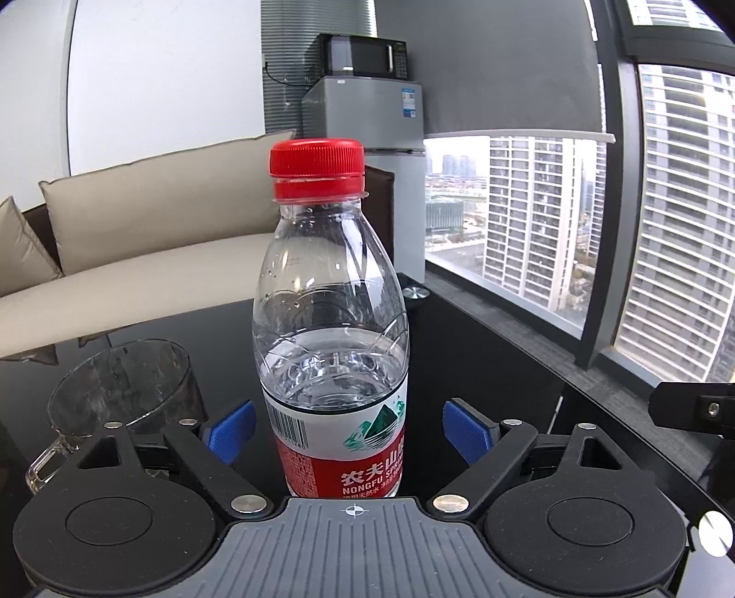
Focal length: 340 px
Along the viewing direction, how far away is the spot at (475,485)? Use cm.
6.6 cm
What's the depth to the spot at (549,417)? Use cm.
23.3 cm
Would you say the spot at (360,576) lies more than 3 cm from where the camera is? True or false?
true
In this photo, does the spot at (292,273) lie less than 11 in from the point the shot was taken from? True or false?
true
